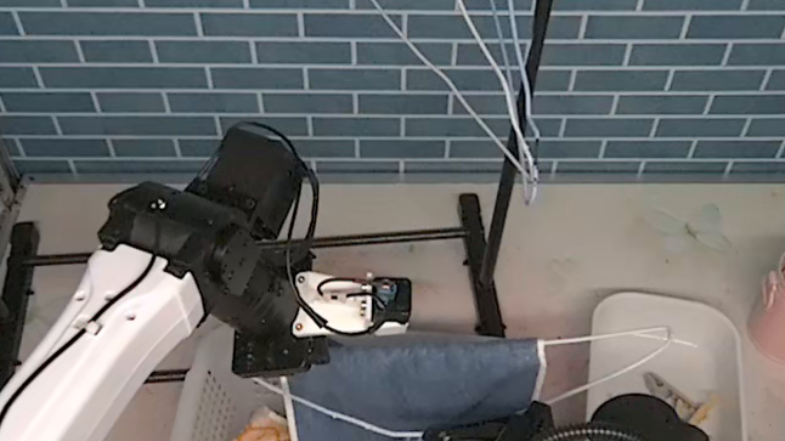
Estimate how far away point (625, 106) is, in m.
1.19
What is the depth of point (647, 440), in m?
0.56
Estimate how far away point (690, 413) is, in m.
0.99
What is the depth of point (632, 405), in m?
0.58
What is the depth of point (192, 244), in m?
0.54
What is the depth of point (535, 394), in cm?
81.0
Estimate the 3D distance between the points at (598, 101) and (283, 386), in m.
0.59
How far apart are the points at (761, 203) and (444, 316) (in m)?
0.48
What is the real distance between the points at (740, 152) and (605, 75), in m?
0.26
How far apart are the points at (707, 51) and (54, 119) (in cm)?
85.2
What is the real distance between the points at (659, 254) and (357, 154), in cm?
43.0
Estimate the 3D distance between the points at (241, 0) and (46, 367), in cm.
67.7
